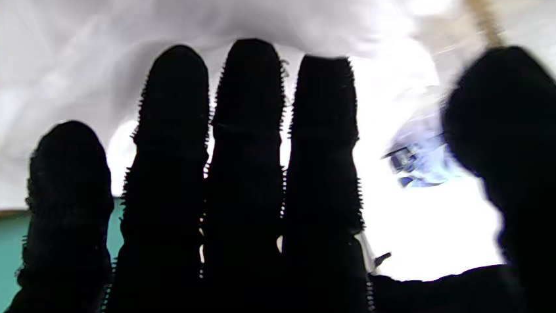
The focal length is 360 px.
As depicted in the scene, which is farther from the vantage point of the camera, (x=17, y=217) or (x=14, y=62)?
(x=17, y=217)

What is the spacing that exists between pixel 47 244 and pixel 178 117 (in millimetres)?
45

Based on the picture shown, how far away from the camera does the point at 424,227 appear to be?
137.4 centimetres

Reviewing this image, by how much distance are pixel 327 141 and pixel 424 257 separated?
1353 millimetres

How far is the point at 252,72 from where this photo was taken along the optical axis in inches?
3.78

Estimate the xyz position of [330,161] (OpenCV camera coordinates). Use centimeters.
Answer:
(1.4, 0.1, 9.8)

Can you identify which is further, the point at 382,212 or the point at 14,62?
the point at 382,212

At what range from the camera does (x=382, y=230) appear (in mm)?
1317

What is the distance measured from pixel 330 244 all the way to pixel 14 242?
0.22m

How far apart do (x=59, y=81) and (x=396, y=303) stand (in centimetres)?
29.8

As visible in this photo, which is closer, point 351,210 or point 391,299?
point 351,210

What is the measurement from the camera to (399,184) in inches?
57.39

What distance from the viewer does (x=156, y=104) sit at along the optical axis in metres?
0.09

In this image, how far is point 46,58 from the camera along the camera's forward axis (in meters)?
0.10

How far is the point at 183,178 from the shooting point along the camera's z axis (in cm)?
8.9

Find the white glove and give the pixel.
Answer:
(192, 27)

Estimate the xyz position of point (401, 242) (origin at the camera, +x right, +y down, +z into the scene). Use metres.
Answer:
(0.421, 0.297, 1.317)

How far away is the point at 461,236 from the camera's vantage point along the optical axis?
1357 mm
